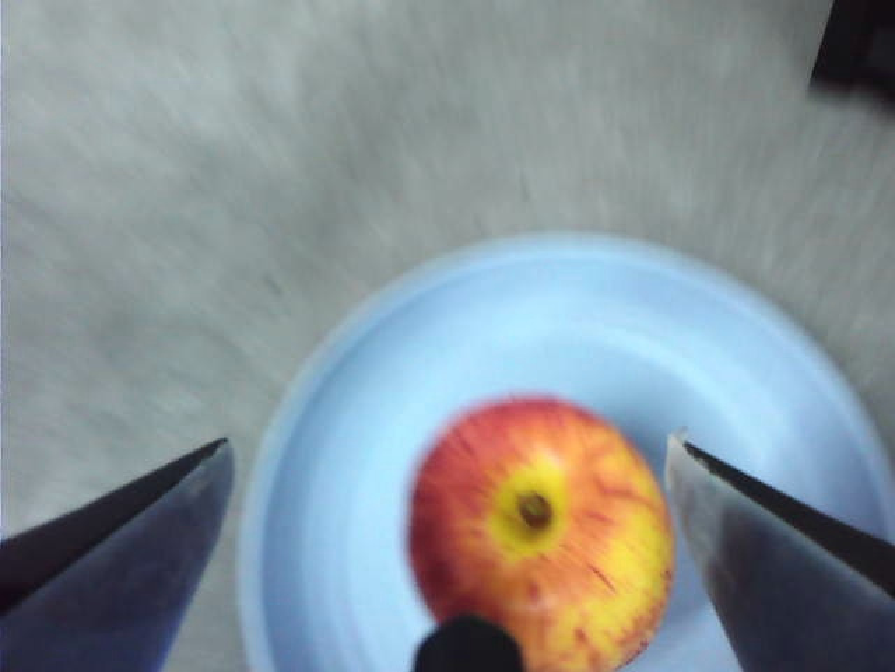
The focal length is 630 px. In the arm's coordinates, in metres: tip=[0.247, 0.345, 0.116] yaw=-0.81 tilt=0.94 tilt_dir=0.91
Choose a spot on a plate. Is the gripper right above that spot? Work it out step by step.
Plate: at (421, 364)
Spot straight below the gripper: (476, 491)
Gap right in the picture ≈ -0.033 m
Gap up in the picture ≈ 0.077 m
Picture right, in the arm's axes = (cos(yaw), sin(yaw)) = (cos(-0.81), sin(-0.81)) = (0.689, -0.724)
Picture up, in the arm's axes = (-sin(yaw), cos(yaw)) = (0.724, 0.689)
Move = gap right × picture right + gap up × picture up = -0.033 × (0.689, -0.724) + 0.077 × (0.724, 0.689) = (0.033, 0.077) m
New position = tip + move = (0.247, 0.345) + (0.033, 0.077) = (0.280, 0.422) m
Length of the move = √(0.033² + 0.077²) = 0.084 m
Lined up (within 0.02 m)? 0.084 ≥ 0.02, so no
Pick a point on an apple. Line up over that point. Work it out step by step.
Apple: at (539, 538)
Spot straight below the gripper: (476, 491)
Gap right in the picture ≈ 0.014 m
Gap up in the picture ≈ -0.011 m
Picture right, in the arm's axes = (cos(yaw), sin(yaw)) = (cos(-0.81), sin(-0.81)) = (0.689, -0.724)
Picture up, in the arm's axes = (-sin(yaw), cos(yaw)) = (0.724, 0.689)
Move = gap right × picture right + gap up × picture up = 0.014 × (0.689, -0.724) + (-0.011) × (0.724, 0.689) = (0.002, -0.018) m
New position = tip + move = (0.247, 0.345) + (0.002, -0.018) = (0.249, 0.327) m
Length of the move = √(0.002² + (-0.018)²) = 0.018 m
Lined up before moving (within 0.02 m)? 0.018 < 0.02, so yes
